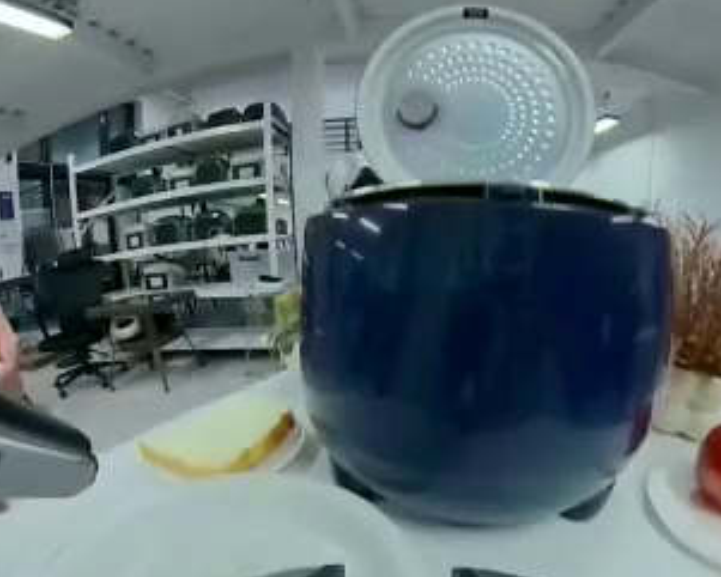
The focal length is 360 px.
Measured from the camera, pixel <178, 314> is 3.3 meters away.
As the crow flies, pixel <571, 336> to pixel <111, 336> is 3.6 meters.
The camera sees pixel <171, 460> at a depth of 0.3 meters.
